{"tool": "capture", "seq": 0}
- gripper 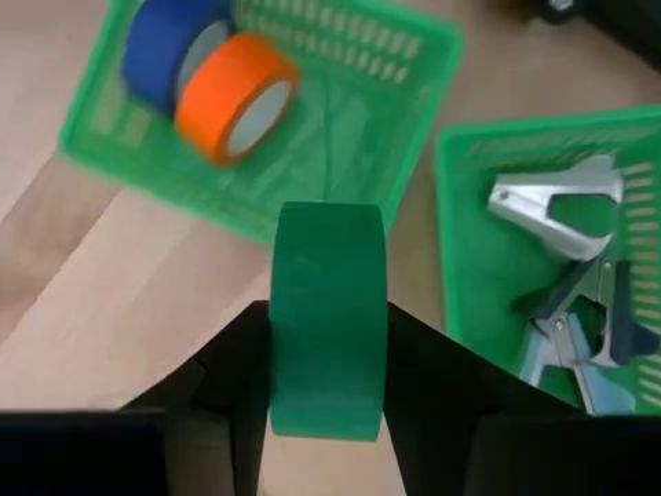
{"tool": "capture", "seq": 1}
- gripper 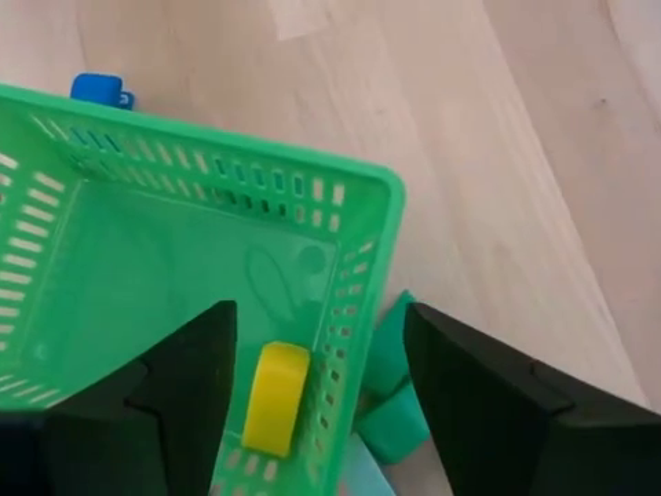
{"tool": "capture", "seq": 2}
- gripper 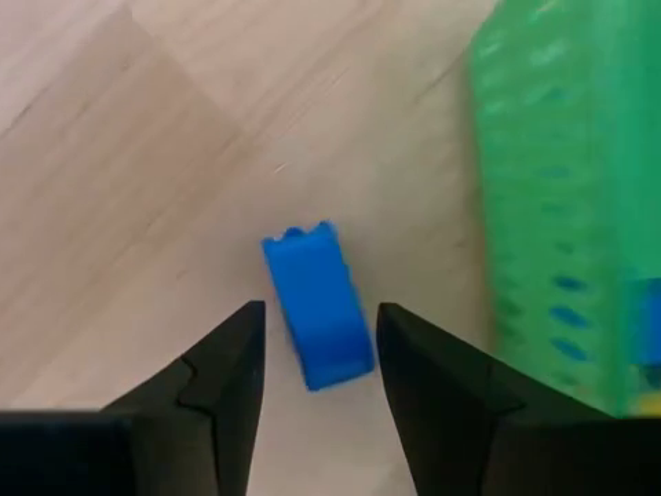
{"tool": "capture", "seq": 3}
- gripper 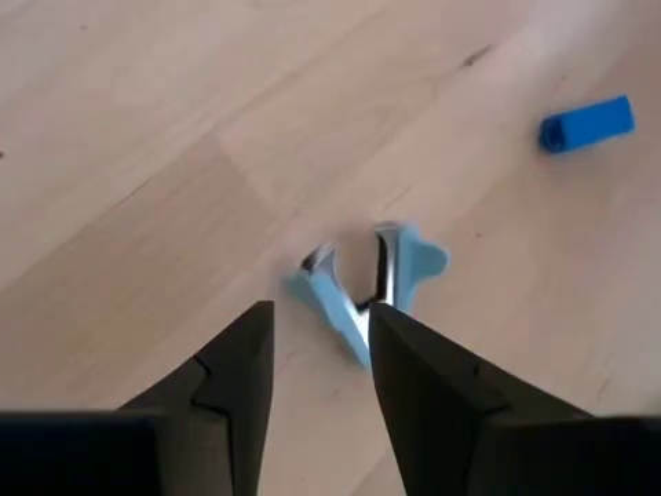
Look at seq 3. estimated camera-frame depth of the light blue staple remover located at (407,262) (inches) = 6.9
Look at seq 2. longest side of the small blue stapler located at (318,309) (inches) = 1.6
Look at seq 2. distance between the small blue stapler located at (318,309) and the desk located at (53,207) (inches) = 2.7
